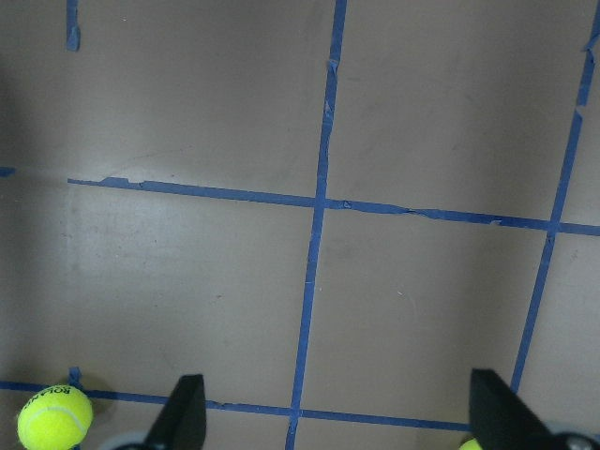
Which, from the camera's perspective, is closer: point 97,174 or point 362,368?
point 97,174

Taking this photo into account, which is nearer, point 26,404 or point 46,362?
point 26,404

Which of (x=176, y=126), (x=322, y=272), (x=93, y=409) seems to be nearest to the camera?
(x=176, y=126)

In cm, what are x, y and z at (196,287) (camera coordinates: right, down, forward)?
(-11.4, 6.8, 45.3)

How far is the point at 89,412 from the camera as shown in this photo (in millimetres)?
456

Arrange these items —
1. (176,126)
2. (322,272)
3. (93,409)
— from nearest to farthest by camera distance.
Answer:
(176,126) → (322,272) → (93,409)

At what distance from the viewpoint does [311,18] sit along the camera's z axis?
0.396 meters

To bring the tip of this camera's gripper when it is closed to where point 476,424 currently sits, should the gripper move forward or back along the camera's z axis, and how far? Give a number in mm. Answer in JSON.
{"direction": "back", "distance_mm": 19}

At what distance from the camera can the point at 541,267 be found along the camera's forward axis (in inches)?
17.68

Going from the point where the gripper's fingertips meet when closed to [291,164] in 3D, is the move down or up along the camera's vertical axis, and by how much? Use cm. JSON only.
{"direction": "up", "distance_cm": 11.7}

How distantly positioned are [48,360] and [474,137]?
0.505 m

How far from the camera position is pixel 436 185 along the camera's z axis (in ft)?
1.410

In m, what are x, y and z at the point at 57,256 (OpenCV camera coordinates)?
(-0.256, 0.035, 0.445)

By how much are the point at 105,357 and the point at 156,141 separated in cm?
24.3

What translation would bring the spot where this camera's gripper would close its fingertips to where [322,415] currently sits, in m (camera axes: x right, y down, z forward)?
(0.009, 0.158, 0.328)

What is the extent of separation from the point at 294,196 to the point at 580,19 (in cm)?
31.2

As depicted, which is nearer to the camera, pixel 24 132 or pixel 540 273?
pixel 24 132

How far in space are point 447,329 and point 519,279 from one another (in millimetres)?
91

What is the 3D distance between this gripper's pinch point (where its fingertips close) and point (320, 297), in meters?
0.297

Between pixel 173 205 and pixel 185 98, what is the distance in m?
0.105

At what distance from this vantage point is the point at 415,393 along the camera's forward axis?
1.579ft

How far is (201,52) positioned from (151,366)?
331mm

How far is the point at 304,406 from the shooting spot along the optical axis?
0.485 metres

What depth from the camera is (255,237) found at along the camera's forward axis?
441 millimetres

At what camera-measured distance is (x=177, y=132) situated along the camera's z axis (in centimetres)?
41.8

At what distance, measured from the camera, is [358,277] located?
451mm

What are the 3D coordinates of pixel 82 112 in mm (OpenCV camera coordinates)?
(-214, -105, 414)
